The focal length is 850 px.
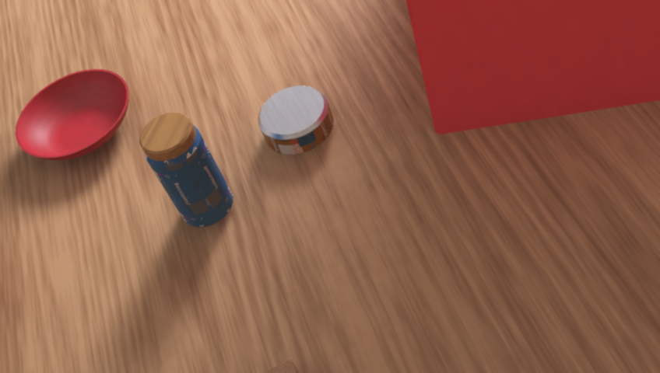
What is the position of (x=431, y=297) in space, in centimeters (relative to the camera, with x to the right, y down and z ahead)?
(9.8, 10.7, 82.7)

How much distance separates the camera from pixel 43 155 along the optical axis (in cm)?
106.9

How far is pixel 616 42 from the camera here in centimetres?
85.0

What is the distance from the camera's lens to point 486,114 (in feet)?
3.055

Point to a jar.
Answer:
(186, 169)

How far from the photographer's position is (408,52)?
105.4cm

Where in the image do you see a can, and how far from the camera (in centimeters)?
[296,120], 97.6 centimeters

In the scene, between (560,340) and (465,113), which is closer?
(560,340)

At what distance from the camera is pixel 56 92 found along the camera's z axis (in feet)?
3.717

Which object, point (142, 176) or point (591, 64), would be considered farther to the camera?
point (142, 176)

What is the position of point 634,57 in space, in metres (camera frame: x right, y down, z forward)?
(0.308, -0.131, 0.864)

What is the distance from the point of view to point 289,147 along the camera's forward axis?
3.203ft

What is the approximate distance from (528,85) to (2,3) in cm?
88.1

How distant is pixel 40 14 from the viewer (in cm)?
131.0

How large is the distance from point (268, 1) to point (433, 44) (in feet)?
1.311

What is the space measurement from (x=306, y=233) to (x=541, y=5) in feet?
1.095

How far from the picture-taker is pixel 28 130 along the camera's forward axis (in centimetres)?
110.0

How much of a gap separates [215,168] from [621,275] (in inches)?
16.75

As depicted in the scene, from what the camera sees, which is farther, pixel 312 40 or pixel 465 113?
pixel 312 40
